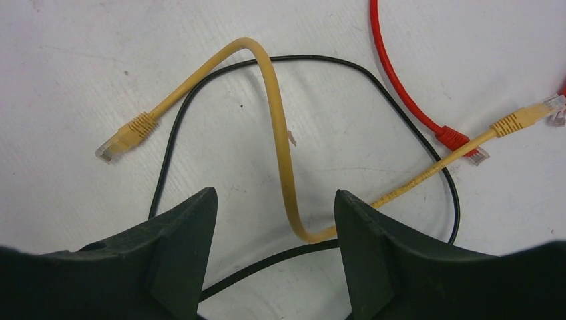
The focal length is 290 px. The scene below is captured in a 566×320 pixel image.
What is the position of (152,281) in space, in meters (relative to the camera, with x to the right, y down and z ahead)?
(-0.033, 0.031, 0.074)

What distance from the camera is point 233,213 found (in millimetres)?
214

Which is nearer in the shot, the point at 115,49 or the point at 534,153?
the point at 115,49

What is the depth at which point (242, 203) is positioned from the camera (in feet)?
0.700

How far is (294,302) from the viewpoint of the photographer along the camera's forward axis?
0.733 ft

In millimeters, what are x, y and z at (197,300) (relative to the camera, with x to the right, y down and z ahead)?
(-33, 57, 115)

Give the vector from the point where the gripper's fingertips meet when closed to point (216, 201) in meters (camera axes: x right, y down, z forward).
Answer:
(-0.031, 0.003, 0.002)

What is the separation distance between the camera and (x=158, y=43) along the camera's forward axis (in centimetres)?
19.9

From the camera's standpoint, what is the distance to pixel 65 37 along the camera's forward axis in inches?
7.63

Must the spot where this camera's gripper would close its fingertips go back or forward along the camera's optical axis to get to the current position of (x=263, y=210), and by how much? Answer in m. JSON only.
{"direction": "forward", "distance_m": 0.066}

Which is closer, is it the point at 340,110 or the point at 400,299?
the point at 400,299

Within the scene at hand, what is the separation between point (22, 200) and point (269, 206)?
174mm

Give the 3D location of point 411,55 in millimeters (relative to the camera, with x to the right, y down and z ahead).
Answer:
(97, -77, 213)

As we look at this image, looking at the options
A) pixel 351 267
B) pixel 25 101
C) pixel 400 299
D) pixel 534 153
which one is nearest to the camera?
pixel 400 299

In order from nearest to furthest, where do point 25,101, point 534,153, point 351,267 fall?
point 351,267 → point 25,101 → point 534,153

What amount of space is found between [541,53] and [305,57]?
0.185 meters

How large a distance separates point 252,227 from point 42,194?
15.0cm

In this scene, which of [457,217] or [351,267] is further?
[457,217]

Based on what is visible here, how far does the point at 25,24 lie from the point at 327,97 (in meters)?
0.210

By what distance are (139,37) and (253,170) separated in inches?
4.78

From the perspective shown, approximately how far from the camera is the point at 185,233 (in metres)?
0.099

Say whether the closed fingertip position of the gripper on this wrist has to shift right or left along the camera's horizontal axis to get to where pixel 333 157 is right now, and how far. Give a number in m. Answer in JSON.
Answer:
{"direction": "right", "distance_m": 0.042}

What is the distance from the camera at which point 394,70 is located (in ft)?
0.700

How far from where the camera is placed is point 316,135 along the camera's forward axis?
213mm

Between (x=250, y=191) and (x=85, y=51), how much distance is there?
5.86 inches

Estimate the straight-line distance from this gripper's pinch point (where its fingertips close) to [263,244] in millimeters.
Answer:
82

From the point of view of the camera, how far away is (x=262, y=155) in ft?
0.693
